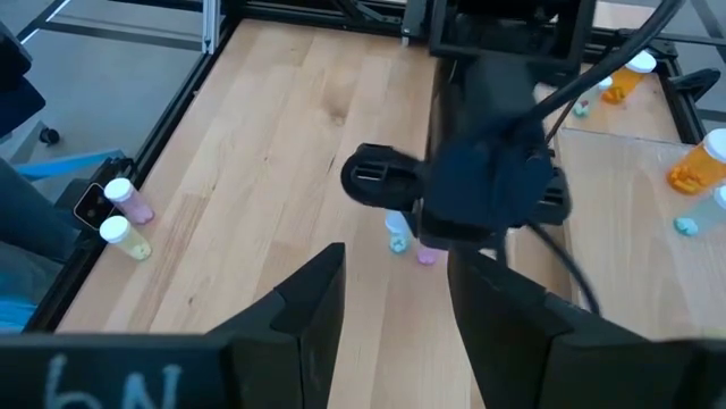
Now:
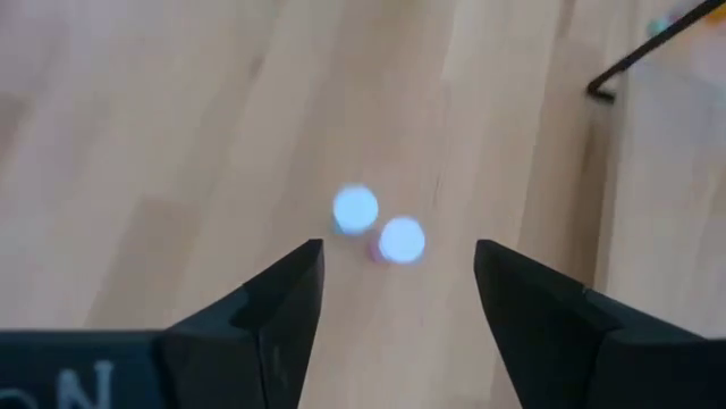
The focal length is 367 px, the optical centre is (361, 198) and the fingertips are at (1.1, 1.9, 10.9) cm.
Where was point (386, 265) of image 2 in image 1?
[429, 267]
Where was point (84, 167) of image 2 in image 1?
[239, 229]
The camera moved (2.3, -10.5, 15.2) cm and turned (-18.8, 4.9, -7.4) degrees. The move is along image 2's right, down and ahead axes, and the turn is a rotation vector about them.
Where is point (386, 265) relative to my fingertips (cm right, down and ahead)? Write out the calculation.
Match in image 1: (429, 267)
Lens distortion: small
Corrected for the turn = (429, 267) rotated by (18.8, -4.9, 7.4) degrees = (395, 152)
Disparity in y = 152 - 265 = -113 px
Pixels from centre = 152 - 198 = -46 px
Depth = (focal length * move down - pixels from centre * move ahead) / disparity = (367 * (-10.5) - (-46) * 15.2) / (-113) = (-3853.5 - (-699.2)) / (-113) = -3154.3 / (-113) = 27.9 cm
Right of the camera = (x - centre x) * depth / focal length = (386 - 361) * 27.9 / 367 = 1.9 cm
Down from the camera = (y - centre y) * depth / focal length = (265 - 198) * 27.9 / 367 = 5.1 cm
Offset = (right, down, depth) - fingertips = (1.9, 5.1, 27.9) - (1.1, 1.9, 10.9) = (0.8, 3.2, 17.0) cm
Between the fingers? no
